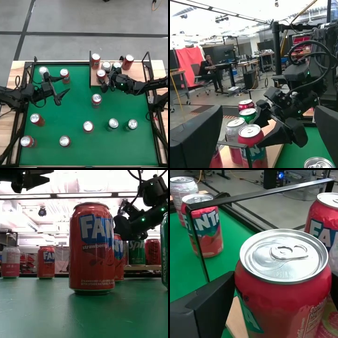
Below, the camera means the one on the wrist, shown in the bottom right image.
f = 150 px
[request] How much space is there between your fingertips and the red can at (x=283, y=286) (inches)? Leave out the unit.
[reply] 1.2
